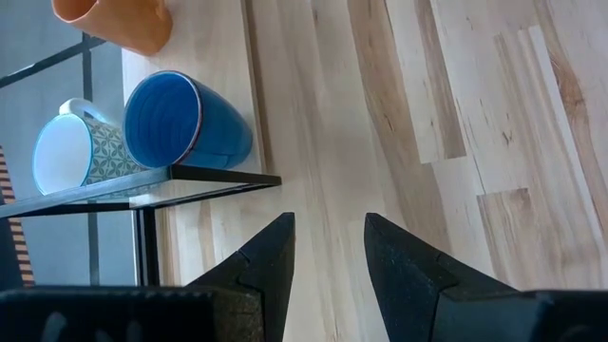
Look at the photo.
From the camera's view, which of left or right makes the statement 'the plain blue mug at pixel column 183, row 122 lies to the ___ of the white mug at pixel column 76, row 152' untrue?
left
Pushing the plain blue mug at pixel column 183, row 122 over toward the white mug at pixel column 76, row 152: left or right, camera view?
left
